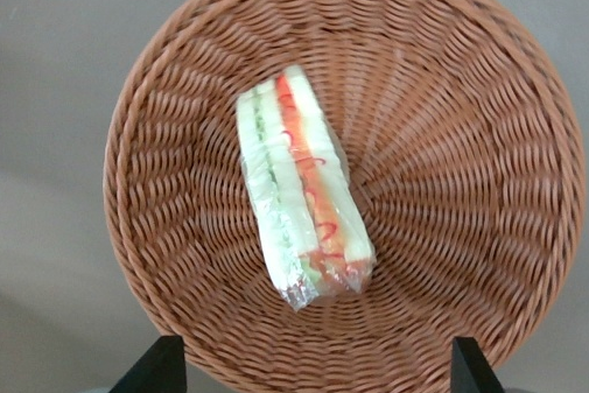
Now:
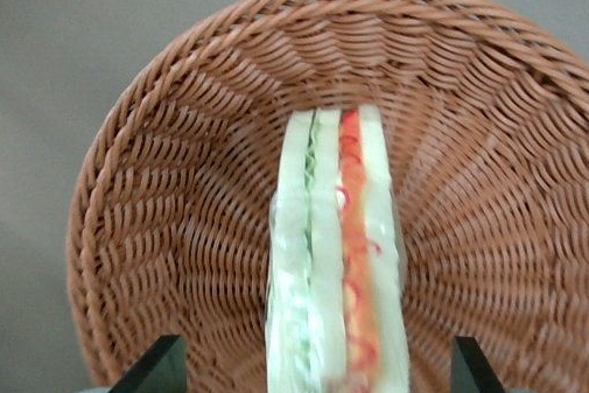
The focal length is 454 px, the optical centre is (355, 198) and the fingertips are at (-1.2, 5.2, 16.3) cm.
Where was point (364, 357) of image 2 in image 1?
[329, 231]
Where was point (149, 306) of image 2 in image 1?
[196, 284]
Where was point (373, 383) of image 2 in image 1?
[342, 247]
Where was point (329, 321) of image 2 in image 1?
[299, 219]
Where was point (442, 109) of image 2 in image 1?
[351, 45]
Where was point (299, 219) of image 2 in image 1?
[260, 163]
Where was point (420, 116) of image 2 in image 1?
[336, 58]
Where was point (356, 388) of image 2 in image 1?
[329, 253]
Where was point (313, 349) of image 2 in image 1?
[291, 239]
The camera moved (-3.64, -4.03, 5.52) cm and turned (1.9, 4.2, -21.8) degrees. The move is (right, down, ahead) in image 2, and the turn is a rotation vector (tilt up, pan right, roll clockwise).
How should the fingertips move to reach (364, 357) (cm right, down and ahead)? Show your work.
Match in image 1: (329, 231)
Lens distortion: small
Without the rotation = (329, 231) rotated by (-1.9, -4.2, 21.8) degrees = (283, 228)
Parallax in y = 228 − 357 = -129 px
Pixels from centre = 228 − 198 = 30 px
Depth = (focal length × move down − pixels from centre × move ahead) / parallax = (454 × (-4.03) − 30 × 5.52) / (-129) = (-1829.62 − 165.6) / (-129) = -1995.22 / (-129) = 15.5 cm
Right of the camera = (x − centre x) × depth / focal length = (364 − 355) × 15.5 / 454 = 0.3 cm
Down from the camera = (y − centre y) × depth / focal length = (357 − 198) × 15.5 / 454 = 5.4 cm
From the fingertips = (right, down, depth) − fingertips = (0.3, 5.4, 15.5) − (-1.2, 5.2, 16.3) = (1.5, 0.2, -0.8) cm
Would closing now pinch that exact spot? yes
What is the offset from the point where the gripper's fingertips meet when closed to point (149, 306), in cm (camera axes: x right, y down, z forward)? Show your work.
Match in image 1: (196, 284)
Lens distortion: small
Without the rotation = (196, 284) rotated by (-1.9, -4.2, 21.8) degrees = (133, 228)
Parallax in y = 228 − 306 = -78 px
Pixels from centre = 228 − 198 = 30 px
Depth = (focal length × move down − pixels from centre × move ahead) / parallax = (454 × (-4.03) − 30 × 5.52) / (-78) = (-1829.62 − 165.6) / (-78) = -1995.22 / (-78) = 25.6 cm
Right of the camera = (x − centre x) × depth / focal length = (149 − 355) × 25.6 / 454 = -11.6 cm
Down from the camera = (y − centre y) × depth / focal length = (306 − 198) × 25.6 / 454 = 6.1 cm
From the fingertips = (right, down, depth) − fingertips = (-11.6, 6.1, 25.6) − (-1.2, 5.2, 16.3) = (-10.4, 0.9, 9.3) cm
Would closing now pinch that exact spot? no
